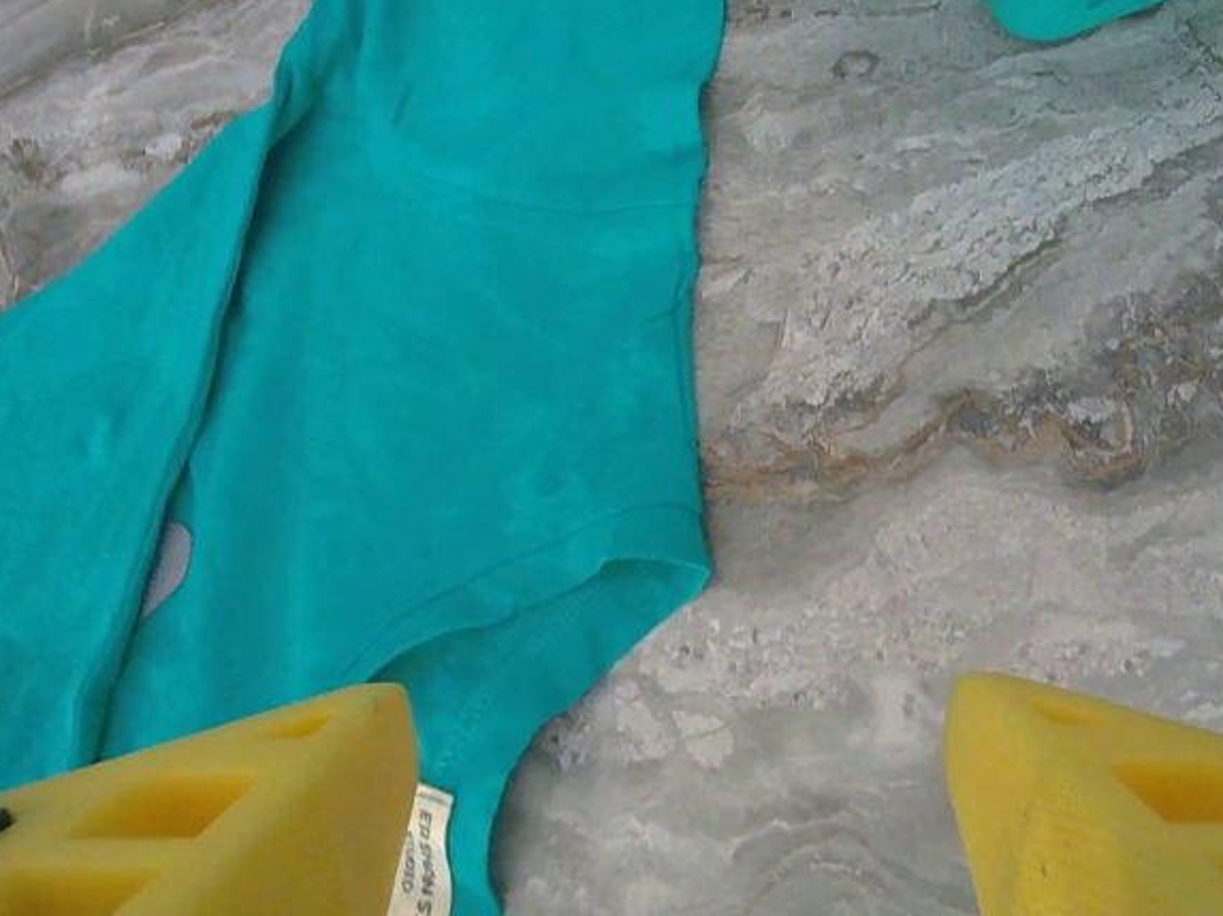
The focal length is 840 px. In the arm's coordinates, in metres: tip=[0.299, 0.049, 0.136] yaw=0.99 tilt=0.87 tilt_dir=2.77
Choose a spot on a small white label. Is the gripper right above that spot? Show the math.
Small white label: at (423, 855)
Spot straight below the gripper: (798, 740)
Gap right in the image ≈ -0.094 m
Gap up in the image ≈ -0.026 m
Image right, in the arm's axes = (cos(yaw), sin(yaw)) = (cos(0.99), sin(0.99)) = (0.549, 0.836)
Image up, in the arm's axes = (-sin(yaw), cos(yaw)) = (-0.836, 0.549)
Move = gap right × image right + gap up × image up = -0.094 × (0.549, 0.836) + (-0.026) × (-0.836, 0.549) = (-0.030, -0.093) m
New position = tip + move = (0.299, 0.049) + (-0.030, -0.093) = (0.269, -0.044) m
Length of the move = √((-0.030)² + (-0.093)²) = 0.098 m
Lined up (within 0.02 m)? 0.098 ≥ 0.02, so no
